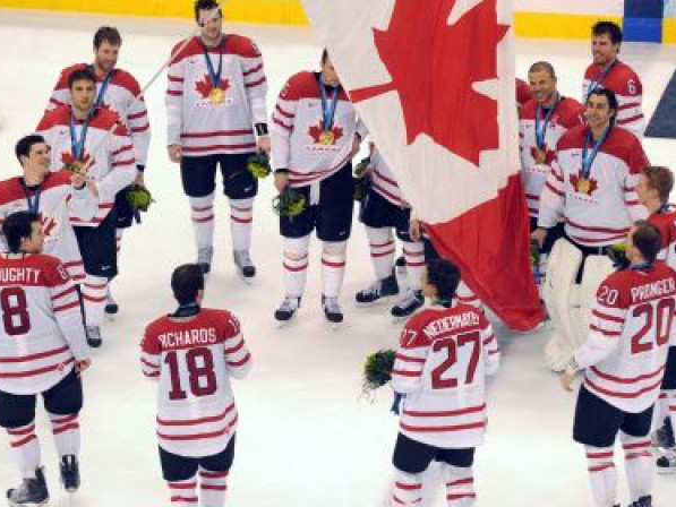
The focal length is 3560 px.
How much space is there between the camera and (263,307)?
1966cm

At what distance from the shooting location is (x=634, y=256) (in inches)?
554

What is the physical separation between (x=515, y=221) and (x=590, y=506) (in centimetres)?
287

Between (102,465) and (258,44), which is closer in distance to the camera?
(102,465)

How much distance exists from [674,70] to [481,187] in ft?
40.8

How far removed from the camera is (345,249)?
19.4 meters

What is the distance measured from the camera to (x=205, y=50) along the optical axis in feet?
64.5

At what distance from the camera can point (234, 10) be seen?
32041 mm

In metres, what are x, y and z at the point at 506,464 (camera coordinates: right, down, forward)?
(0.75, 0.94, 15.92)

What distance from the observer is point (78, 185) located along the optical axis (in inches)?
670

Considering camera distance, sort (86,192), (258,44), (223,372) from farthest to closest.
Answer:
(258,44), (86,192), (223,372)

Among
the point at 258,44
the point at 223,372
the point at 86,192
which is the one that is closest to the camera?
the point at 223,372

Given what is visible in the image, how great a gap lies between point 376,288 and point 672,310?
18.6ft

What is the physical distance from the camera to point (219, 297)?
19960 mm

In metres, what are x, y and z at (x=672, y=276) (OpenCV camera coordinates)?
(1.33, 0.09, 14.20)

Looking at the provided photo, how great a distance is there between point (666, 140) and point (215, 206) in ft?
13.6

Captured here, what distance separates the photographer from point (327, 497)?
601 inches

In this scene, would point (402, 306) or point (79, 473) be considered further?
point (402, 306)

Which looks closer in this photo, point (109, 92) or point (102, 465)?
point (102, 465)

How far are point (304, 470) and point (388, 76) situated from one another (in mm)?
1799

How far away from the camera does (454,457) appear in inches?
549

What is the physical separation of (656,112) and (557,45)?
3724 mm

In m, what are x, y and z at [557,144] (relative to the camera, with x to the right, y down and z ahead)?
(1.08, -0.54, 17.44)
